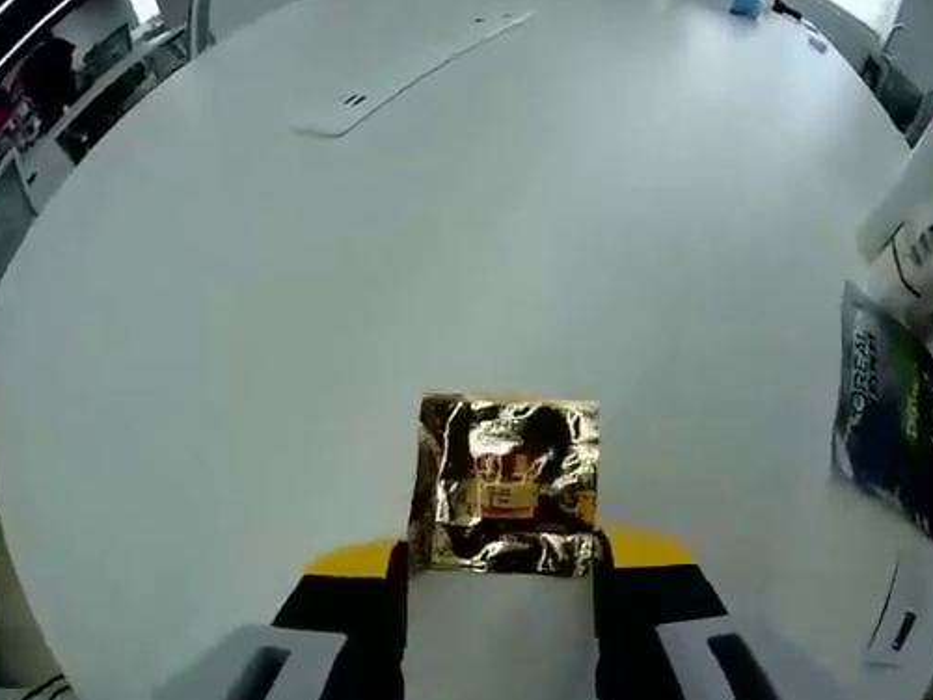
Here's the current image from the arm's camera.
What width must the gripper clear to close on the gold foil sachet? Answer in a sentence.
It's about 5.8cm across.
